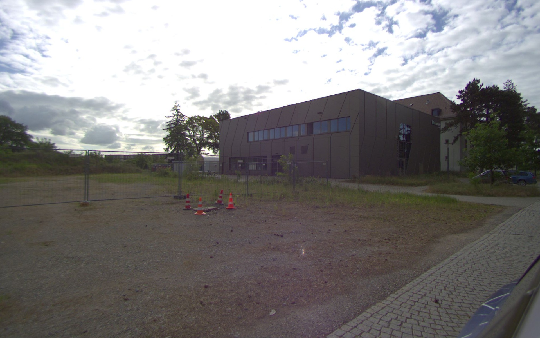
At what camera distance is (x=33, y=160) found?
5037 cm

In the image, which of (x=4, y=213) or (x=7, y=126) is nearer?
(x=4, y=213)

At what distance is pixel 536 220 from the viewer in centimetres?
791

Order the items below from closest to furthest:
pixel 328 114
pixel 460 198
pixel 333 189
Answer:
1. pixel 460 198
2. pixel 333 189
3. pixel 328 114

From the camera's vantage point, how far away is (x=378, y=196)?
13.1 m

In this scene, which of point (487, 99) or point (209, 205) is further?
point (487, 99)

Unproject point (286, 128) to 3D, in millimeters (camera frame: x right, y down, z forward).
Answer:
(2920, -5157, 40356)

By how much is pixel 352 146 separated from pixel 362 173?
19.1ft

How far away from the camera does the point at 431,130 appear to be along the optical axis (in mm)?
46059

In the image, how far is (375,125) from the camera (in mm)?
33624

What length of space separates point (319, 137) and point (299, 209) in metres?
27.2

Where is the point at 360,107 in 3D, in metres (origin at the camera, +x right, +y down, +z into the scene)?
(10.53, -6.28, 31.38)

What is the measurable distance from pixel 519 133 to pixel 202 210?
61555mm

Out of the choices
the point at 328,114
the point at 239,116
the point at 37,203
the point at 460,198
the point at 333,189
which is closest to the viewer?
the point at 37,203

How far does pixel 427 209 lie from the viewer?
33.5ft

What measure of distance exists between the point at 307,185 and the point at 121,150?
37.3 feet

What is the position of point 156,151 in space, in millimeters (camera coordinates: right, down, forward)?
(-4671, -571, 11849)

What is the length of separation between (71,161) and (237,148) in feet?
116

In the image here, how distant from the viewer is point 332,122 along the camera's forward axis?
3509 cm

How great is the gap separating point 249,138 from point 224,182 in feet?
77.6

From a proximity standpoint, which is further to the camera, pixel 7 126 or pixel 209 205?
pixel 7 126

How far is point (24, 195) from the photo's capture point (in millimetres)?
12793

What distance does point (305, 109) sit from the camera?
37.5 meters
